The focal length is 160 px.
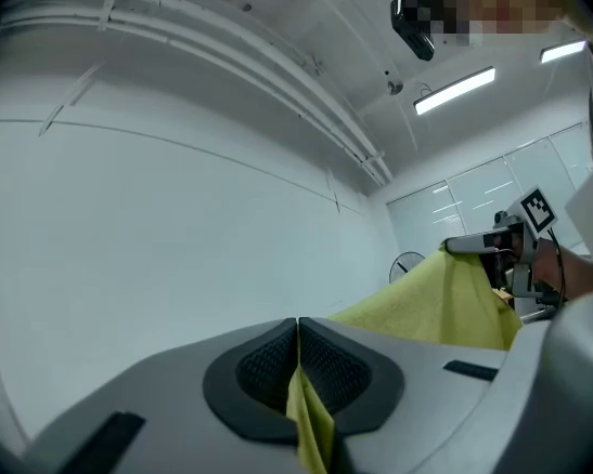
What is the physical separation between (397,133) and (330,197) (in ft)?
7.489

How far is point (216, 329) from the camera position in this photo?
639 mm

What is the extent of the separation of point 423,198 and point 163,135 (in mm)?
3200

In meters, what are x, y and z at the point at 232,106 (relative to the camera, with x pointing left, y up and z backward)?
(0.560, 1.171, -1.181)

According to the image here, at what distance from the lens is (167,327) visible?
50.4 cm

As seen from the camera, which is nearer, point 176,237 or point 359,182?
point 176,237

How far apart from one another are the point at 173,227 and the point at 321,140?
91.77 inches

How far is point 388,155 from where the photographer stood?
2672mm

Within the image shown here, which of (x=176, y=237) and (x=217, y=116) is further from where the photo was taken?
(x=217, y=116)

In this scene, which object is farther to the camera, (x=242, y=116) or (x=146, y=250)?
(x=242, y=116)

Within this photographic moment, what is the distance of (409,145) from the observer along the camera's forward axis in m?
2.407

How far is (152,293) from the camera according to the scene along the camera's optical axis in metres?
0.506

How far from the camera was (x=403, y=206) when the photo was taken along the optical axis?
2448 mm

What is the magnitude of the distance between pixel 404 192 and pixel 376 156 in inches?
39.57

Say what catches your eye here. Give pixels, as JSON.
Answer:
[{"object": "tablecloth", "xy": [306, 421]}]

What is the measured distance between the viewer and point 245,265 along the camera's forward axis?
2.806 ft

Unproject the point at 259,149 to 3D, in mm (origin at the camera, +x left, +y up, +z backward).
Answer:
(299, 721, -1241)

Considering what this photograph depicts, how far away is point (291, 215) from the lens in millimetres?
1243
